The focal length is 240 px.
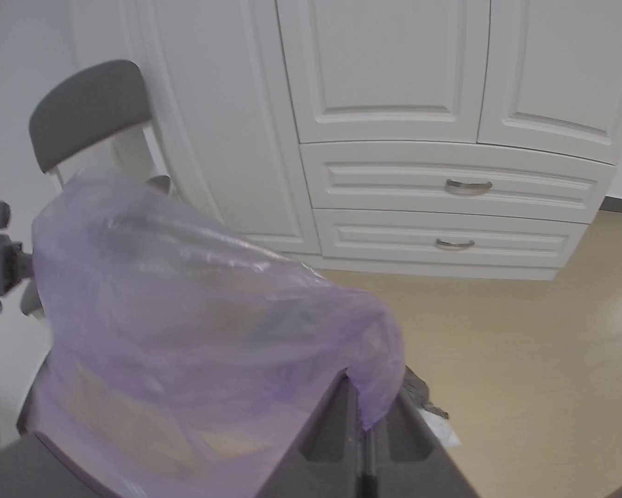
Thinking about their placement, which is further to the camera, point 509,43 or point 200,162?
point 200,162

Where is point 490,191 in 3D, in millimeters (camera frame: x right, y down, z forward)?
(414, -137, 451)

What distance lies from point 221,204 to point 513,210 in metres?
0.849

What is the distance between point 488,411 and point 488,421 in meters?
0.025

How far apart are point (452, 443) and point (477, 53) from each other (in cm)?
73.0

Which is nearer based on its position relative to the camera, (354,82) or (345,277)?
(354,82)

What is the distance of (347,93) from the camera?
16.96 inches

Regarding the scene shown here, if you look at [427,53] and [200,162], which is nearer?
[427,53]

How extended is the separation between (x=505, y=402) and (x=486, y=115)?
0.649 metres

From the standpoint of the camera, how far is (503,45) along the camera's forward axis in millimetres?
257

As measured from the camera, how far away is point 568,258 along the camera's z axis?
468 millimetres

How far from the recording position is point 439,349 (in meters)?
0.536

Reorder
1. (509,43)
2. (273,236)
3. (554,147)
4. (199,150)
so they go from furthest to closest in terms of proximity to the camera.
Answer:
(273,236)
(199,150)
(554,147)
(509,43)

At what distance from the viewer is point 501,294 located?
591 millimetres

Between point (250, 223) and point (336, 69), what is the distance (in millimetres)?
524

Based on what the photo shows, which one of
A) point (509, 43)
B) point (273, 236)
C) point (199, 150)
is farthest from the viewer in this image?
point (273, 236)

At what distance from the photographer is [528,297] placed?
55.3 cm

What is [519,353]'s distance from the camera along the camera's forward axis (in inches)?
17.76

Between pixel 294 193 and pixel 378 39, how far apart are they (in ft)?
1.362

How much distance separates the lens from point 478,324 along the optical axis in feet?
1.808

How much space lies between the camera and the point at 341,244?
724mm

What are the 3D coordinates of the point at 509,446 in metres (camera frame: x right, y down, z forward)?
(0.403, 0.442, 0.314)

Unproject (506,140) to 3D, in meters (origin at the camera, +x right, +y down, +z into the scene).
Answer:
(0.399, -0.232, 0.366)
